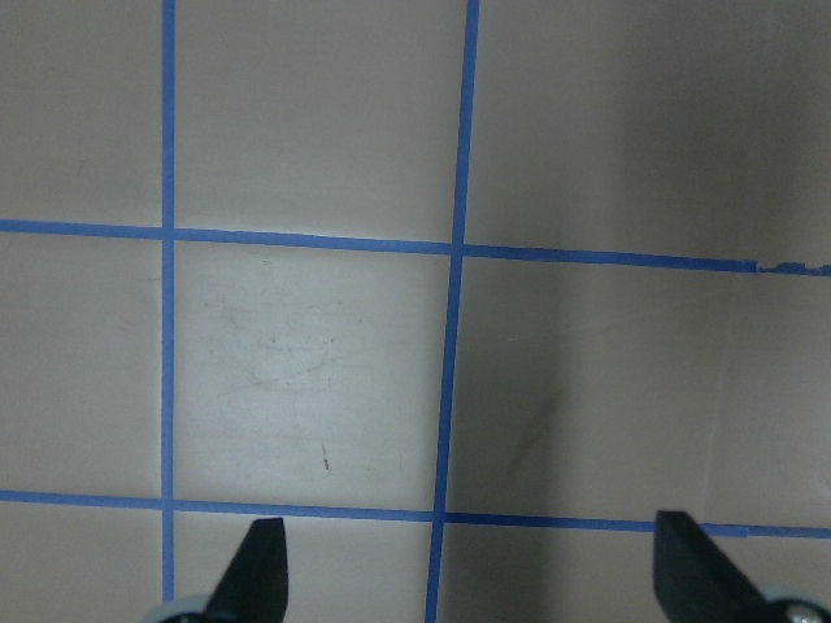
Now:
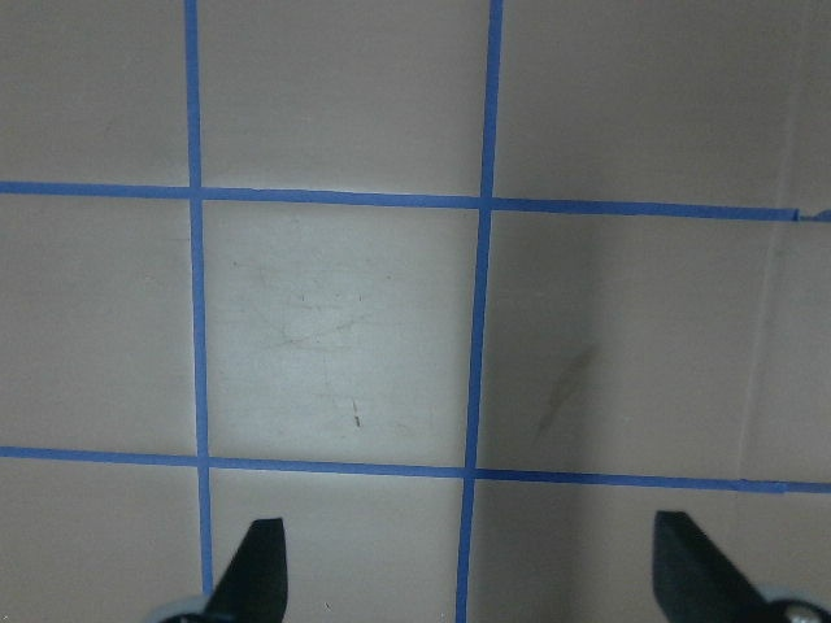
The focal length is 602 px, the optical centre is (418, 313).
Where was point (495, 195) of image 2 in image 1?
[466, 242]
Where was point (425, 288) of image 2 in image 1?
[396, 332]
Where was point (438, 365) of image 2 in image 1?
[408, 408]
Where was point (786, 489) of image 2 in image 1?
[748, 533]
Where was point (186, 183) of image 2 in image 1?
[158, 224]
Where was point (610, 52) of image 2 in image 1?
[579, 108]
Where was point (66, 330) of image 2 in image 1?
[30, 369]
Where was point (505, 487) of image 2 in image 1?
[474, 531]
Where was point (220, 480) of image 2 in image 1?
[184, 524]
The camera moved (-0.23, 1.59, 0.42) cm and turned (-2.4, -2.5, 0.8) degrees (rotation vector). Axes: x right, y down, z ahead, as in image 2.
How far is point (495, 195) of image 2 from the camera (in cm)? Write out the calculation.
In image 1: (466, 242)
Lens distortion: small
Without the rotation = (466, 242) rotated by (2.4, 2.5, -0.8) degrees = (492, 215)
Disparity in y = 215 - 195 = 20 px
Pixels from centre = 215 - 313 = -98 px
Depth = (focal length * move down - pixels from centre * move ahead) / disparity = (602 * 1.59 - (-98) * 0.42) / 20 = (957.18 - (-41.16)) / 20 = 998.34 / 20 = 49.9 cm
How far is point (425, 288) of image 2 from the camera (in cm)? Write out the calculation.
In image 1: (396, 332)
Lens distortion: small
Without the rotation = (396, 332) rotated by (2.4, 2.5, -0.8) degrees = (422, 307)
Disparity in y = 307 - 288 = 19 px
Pixels from centre = 307 - 313 = -6 px
Depth = (focal length * move down - pixels from centre * move ahead) / disparity = (602 * 1.59 - (-6) * 0.42) / 19 = (957.18 - (-2.52)) / 19 = 959.7 / 19 = 50.5 cm
